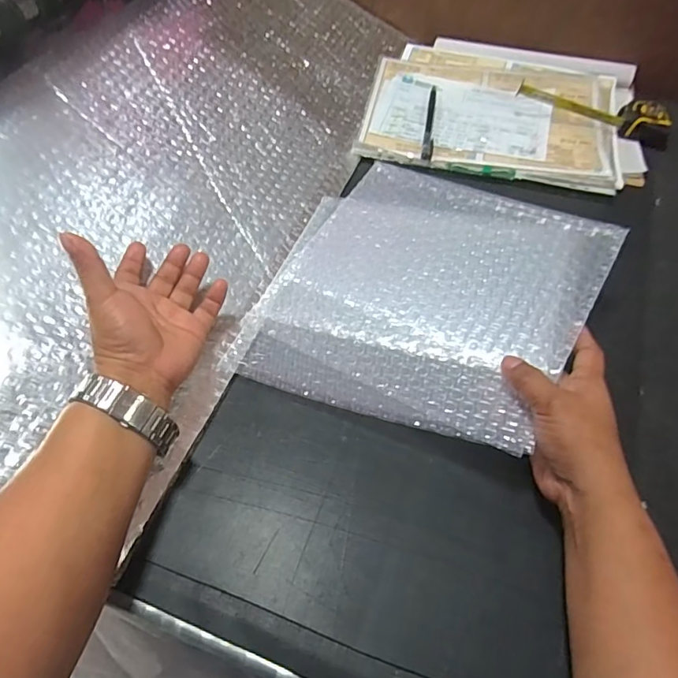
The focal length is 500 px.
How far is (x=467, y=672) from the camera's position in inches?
11.98

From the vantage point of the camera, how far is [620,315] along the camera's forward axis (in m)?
0.48

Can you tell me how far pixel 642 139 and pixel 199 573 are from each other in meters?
0.69

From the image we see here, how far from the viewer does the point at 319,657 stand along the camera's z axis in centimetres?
30.9

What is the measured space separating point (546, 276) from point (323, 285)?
19.1cm

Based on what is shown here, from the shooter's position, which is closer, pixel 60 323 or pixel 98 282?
pixel 98 282

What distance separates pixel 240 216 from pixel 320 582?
1.125 feet

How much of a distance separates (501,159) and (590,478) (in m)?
0.42

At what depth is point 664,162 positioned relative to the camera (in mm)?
629

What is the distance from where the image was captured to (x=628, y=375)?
0.44m

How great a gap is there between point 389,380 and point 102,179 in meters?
0.32

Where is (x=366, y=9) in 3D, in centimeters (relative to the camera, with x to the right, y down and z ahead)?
(4.2, -50.5, 77.2)

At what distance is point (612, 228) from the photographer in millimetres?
444

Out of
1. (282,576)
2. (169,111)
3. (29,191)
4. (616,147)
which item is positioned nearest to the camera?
(282,576)

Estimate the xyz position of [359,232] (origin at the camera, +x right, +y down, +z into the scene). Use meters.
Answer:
(0.019, -0.102, 0.485)

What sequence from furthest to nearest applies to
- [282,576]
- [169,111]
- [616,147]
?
[616,147], [169,111], [282,576]

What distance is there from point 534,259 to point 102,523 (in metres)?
0.38

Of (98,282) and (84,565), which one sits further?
(98,282)

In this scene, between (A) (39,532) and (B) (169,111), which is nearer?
(A) (39,532)

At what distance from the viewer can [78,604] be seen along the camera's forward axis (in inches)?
11.15

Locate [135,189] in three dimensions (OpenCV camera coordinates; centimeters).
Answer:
(-19.2, -14.1, 47.6)

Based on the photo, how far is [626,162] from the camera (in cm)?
61.3

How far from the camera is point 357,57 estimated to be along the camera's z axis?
0.71m
